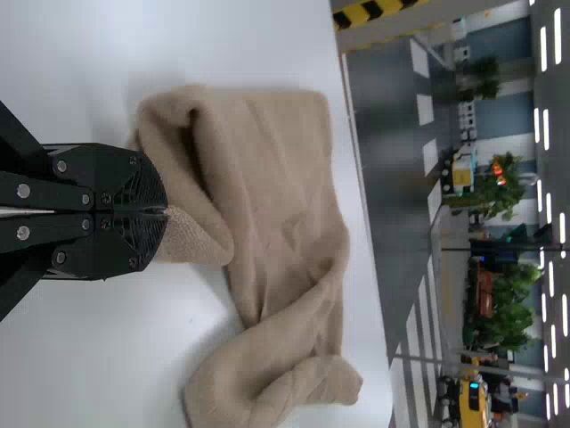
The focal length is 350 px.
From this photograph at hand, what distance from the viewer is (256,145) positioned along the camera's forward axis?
1.098 feet

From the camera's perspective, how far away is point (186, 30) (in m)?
0.302

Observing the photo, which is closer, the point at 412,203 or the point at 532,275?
the point at 412,203

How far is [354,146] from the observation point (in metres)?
3.116

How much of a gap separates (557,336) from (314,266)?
12.870 m

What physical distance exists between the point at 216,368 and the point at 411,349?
16.136ft

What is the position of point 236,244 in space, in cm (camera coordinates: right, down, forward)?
(-4.0, 2.9, 29.5)

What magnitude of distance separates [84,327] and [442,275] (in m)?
7.552

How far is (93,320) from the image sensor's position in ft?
0.719

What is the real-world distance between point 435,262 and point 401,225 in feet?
8.215

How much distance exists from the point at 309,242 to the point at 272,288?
0.264 ft

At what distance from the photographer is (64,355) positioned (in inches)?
8.03

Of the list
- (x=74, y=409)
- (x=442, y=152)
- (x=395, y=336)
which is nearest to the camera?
(x=74, y=409)

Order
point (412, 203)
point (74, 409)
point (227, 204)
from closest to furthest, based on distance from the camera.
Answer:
point (74, 409) < point (227, 204) < point (412, 203)

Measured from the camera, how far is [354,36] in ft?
7.747

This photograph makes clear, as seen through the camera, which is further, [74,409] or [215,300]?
[215,300]

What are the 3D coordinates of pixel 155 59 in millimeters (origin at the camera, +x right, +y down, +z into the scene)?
(-101, -118, 271)

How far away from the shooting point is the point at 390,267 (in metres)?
3.912

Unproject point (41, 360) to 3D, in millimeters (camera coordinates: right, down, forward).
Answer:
(-136, 84, 194)

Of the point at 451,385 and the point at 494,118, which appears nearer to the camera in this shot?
the point at 451,385

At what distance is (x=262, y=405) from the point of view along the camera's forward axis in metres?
0.306

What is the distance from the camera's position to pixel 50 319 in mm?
199

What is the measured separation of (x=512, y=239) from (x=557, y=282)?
18.047 feet
